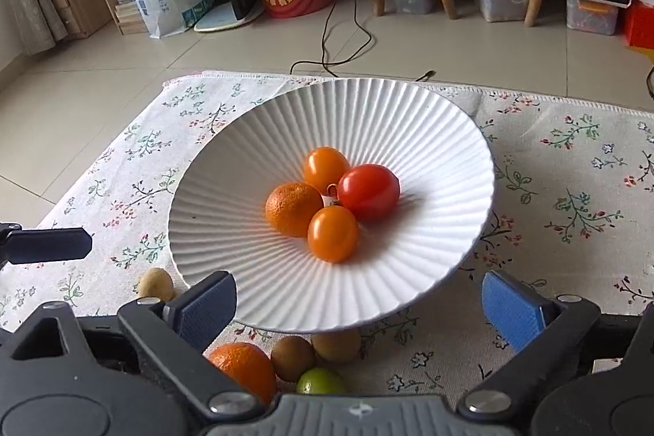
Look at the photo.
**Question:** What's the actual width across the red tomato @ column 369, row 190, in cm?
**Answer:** 3.6 centimeters, roughly.

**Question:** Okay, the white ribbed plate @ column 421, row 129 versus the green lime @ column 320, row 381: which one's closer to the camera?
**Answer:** The nearer one is the green lime.

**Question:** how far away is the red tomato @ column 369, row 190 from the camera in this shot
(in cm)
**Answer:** About 26.2 centimeters.

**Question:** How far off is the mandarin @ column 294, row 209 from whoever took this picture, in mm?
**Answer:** The mandarin @ column 294, row 209 sits about 262 millimeters away.

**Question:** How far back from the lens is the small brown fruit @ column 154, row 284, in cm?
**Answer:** It's about 25.8 centimeters away.

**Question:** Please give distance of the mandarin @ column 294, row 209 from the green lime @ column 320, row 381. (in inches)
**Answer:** My estimate is 4.2 inches.

